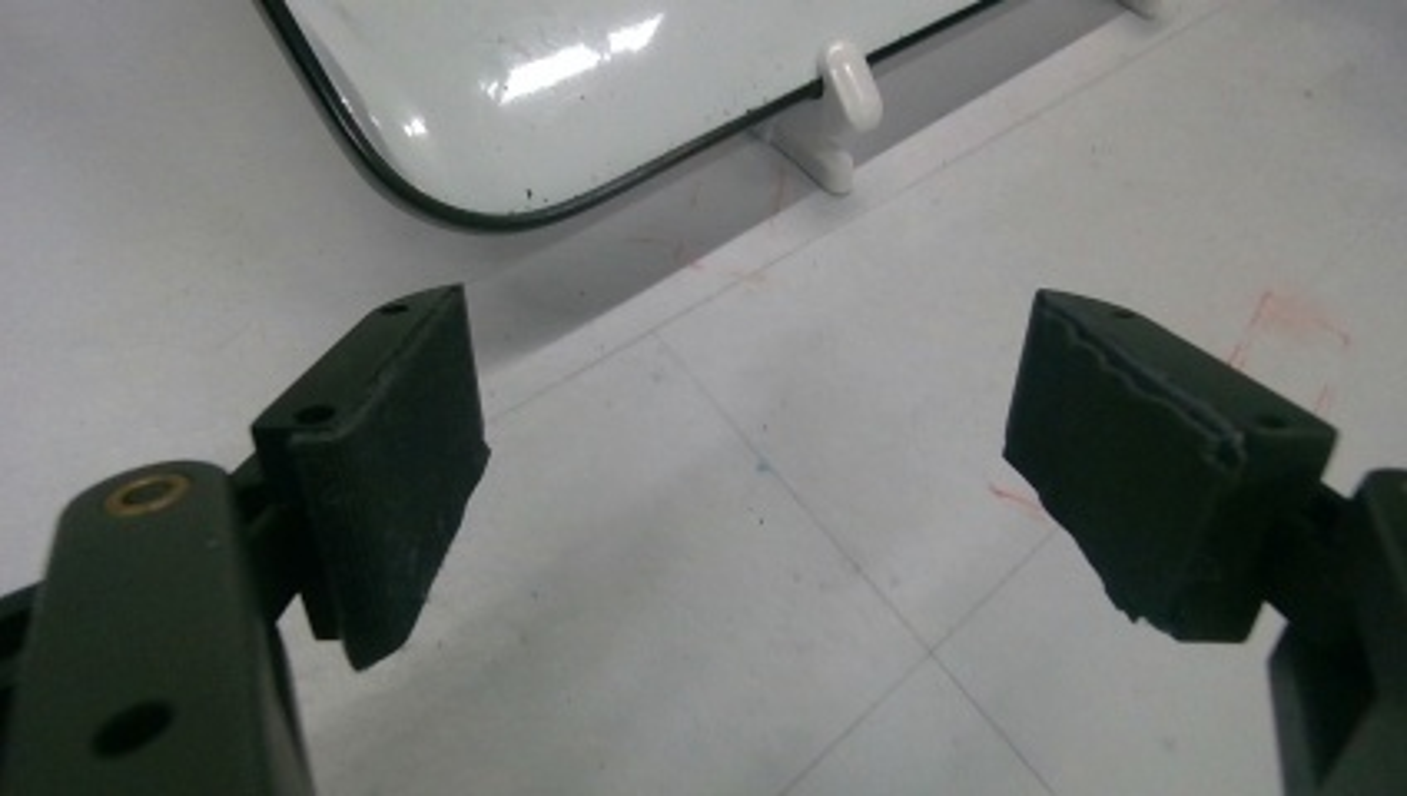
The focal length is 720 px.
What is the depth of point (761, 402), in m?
0.168
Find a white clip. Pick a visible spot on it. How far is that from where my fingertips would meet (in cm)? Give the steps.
Where the fingertips would meet: pixel (735, 367), depth ≈ 10.8 cm
White clip: pixel (824, 124), depth ≈ 18.8 cm
Ahead = object depth - fingertip depth = 18.8 - 10.8 = 8.0 cm
Right of the fingertips ≈ 2.7 cm
Down from the fingertips ≈ -6.7 cm
Straight-line distance = √(ahead² + right² + down²) = √(8.0² + 2.7² + (-6.7)²) = 10.8 cm
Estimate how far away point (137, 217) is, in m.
0.175
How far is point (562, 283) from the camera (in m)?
0.179
